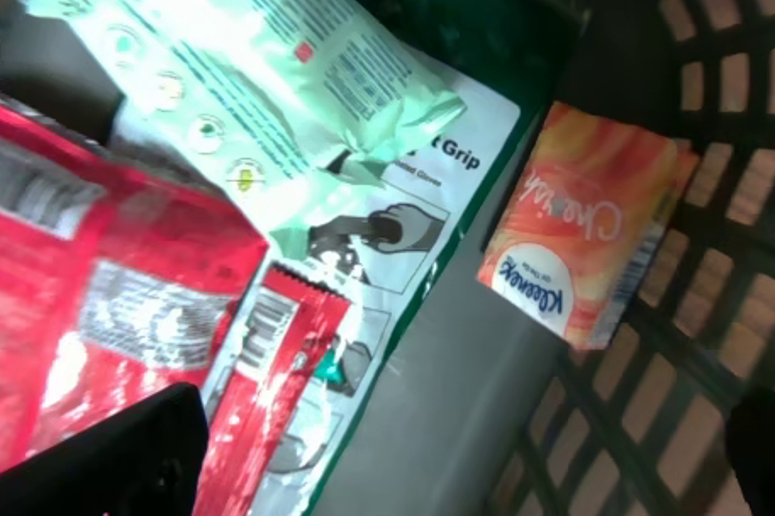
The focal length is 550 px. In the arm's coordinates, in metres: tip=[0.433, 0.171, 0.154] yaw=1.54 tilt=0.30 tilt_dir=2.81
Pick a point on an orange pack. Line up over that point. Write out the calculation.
Orange pack: pixel (597, 177)
Where the gripper would land: (433, 254)
Gap right in the image ≈ 0.052 m
Gap up in the image ≈ 0.034 m
Image right, in the arm's axes = (cos(yaw), sin(yaw)) = (cos(1.54), sin(1.54)) = (0.031, 1.000)
Image up, in the arm's axes = (-sin(yaw), cos(yaw)) = (-1.000, 0.031)
Move = gap right · image right + gap up · image up = 0.052 · (0.031, 1.000) + 0.034 · (-1.000, 0.031) = (-0.032, 0.053) m
New position = tip + move = (0.433, 0.171) + (-0.032, 0.053) = (0.401, 0.224) m
Length of the move = √((-0.032)² + 0.053²) = 0.062 m
Lined up before moving (within 0.02 m)? 0.062 ≥ 0.02, so no
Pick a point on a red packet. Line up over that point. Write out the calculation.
Red packet: pixel (295, 316)
Where the gripper would land: (433, 254)
Gap right in the image ≈ -0.051 m
Gap up in the image ≈ -0.021 m
Image right, in the arm's axes = (cos(yaw), sin(yaw)) = (cos(1.54), sin(1.54)) = (0.031, 1.000)
Image up, in the arm's axes = (-sin(yaw), cos(yaw)) = (-1.000, 0.031)
Move = gap right · image right + gap up · image up = -0.051 · (0.031, 1.000) + (-0.021) · (-1.000, 0.031) = (0.019, -0.052) m
New position = tip + move = (0.433, 0.171) + (0.019, -0.052) = (0.452, 0.119) m
Length of the move = √(0.019² + (-0.052)²) = 0.055 m
Lined up before moving (within 0.02 m)? 0.055 ≥ 0.02, so no
